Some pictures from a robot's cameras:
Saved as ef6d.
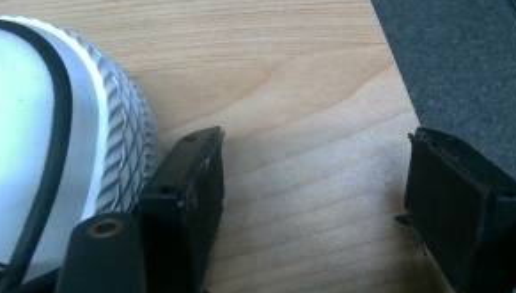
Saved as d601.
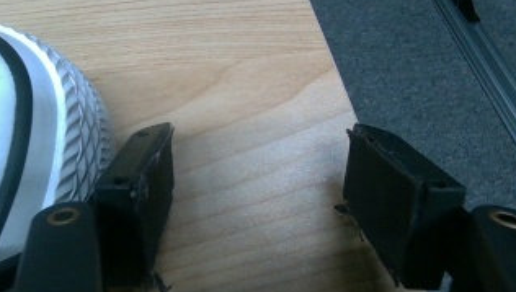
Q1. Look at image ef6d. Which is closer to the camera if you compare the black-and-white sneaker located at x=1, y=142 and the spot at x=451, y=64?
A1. the black-and-white sneaker located at x=1, y=142

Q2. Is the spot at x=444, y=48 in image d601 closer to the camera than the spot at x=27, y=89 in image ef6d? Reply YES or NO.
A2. NO

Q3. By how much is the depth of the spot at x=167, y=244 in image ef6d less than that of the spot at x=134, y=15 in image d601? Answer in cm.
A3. 7.6 centimeters

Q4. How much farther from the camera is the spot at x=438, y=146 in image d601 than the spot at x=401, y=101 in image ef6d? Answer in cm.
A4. 74.5 centimeters

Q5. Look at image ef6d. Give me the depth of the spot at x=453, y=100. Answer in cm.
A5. 86.5 centimeters

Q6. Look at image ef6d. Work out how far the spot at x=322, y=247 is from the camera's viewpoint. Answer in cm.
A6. 10.3 centimeters

